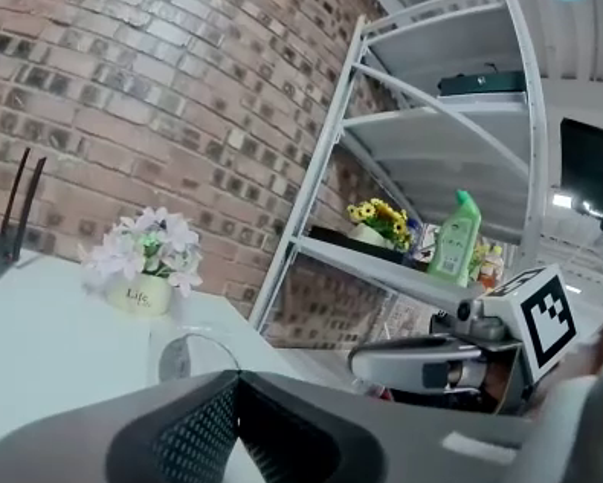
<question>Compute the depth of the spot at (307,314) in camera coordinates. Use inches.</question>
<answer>Depth: 37.6 inches.</answer>
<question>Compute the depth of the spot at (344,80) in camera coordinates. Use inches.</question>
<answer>Depth: 30.1 inches.</answer>
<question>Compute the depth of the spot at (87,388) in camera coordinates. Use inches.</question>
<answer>Depth: 5.5 inches.</answer>
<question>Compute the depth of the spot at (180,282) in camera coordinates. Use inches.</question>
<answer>Depth: 12.6 inches.</answer>
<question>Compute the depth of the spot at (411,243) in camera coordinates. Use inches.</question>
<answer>Depth: 29.7 inches.</answer>
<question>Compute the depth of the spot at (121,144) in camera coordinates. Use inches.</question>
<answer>Depth: 15.9 inches.</answer>
